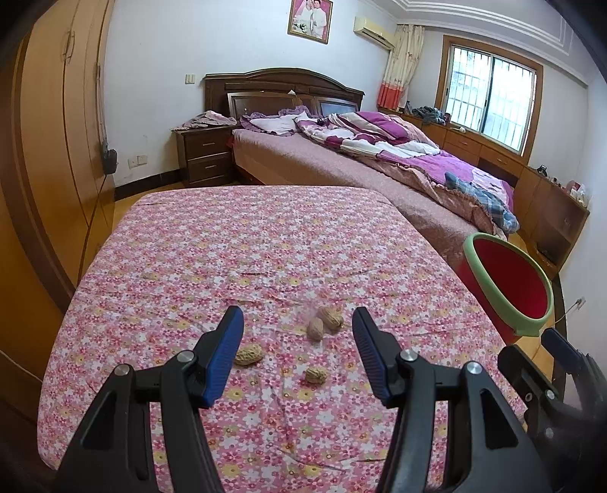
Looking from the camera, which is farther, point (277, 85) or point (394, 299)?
point (277, 85)

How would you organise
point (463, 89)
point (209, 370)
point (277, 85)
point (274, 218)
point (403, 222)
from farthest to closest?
point (463, 89) > point (277, 85) > point (403, 222) > point (274, 218) > point (209, 370)

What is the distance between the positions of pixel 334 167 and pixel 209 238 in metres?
0.87

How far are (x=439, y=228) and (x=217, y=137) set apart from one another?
1.66 metres

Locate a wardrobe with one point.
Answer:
(56,132)

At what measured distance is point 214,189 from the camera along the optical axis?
46.1 centimetres

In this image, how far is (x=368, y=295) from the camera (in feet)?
0.87

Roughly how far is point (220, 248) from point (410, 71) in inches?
153.78

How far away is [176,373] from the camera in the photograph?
6.3cm

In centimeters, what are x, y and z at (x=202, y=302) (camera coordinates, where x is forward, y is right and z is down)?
(23.5, -10.7, 5.7)

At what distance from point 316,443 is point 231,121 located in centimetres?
204.1

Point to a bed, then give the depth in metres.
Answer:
[379, 159], 1.059 metres

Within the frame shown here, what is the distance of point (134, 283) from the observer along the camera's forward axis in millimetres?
240

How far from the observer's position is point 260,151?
1.41 metres

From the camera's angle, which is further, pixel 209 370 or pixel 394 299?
pixel 394 299

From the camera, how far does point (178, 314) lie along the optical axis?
0.22 metres

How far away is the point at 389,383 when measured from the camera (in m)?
0.07

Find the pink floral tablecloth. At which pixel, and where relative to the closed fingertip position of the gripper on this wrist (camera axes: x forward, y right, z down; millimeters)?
(265, 243), offset (201, -51, -45)

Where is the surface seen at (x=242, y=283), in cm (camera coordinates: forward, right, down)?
(26.7, -6.9, 3.9)

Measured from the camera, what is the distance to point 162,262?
0.28 metres
